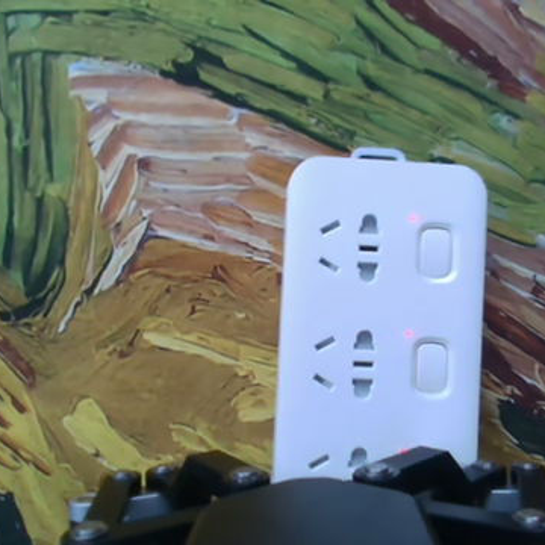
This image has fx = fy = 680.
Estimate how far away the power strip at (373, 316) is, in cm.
24.6
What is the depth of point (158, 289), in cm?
26.6
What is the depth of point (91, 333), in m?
0.264
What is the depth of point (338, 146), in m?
0.273
